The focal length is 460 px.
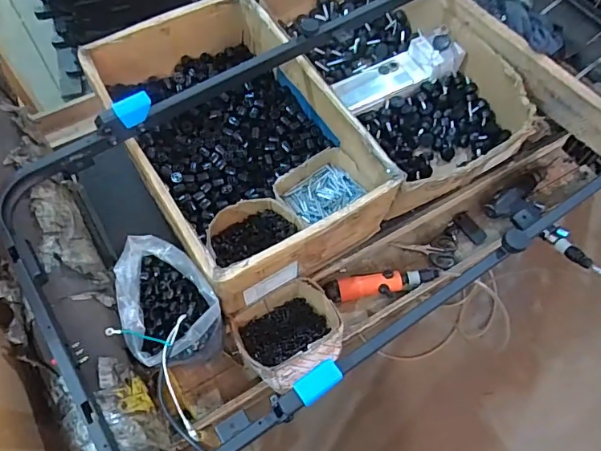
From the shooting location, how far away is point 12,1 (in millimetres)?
2134

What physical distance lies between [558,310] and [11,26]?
8.416 feet

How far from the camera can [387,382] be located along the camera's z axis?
1419mm

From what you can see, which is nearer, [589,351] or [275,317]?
[275,317]

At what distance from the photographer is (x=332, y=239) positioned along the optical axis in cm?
75.0

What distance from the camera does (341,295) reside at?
0.840m

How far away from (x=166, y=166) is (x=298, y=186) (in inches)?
9.94

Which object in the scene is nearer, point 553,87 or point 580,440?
point 553,87

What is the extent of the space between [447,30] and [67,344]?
926 mm

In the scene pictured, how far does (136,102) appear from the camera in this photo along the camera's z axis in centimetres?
69.7

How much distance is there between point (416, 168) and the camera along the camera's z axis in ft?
3.069

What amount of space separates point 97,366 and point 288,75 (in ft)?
2.053

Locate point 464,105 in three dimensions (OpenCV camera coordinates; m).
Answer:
(0.350, -0.255, 1.005)

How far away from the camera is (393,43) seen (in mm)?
1106

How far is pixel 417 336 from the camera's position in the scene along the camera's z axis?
1466 mm

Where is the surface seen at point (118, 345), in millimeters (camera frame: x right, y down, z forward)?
(-247, 163, 621)

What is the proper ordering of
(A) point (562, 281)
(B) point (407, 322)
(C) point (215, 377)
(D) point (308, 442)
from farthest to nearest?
(A) point (562, 281), (D) point (308, 442), (C) point (215, 377), (B) point (407, 322)

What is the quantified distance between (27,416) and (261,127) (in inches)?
24.50

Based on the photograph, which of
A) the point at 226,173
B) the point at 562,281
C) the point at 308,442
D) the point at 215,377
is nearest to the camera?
the point at 215,377

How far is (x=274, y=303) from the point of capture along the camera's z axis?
811 mm

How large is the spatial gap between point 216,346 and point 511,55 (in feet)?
2.585

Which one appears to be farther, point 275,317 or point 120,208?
point 120,208

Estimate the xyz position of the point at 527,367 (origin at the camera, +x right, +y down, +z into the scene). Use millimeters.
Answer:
(722, 453, 1481)
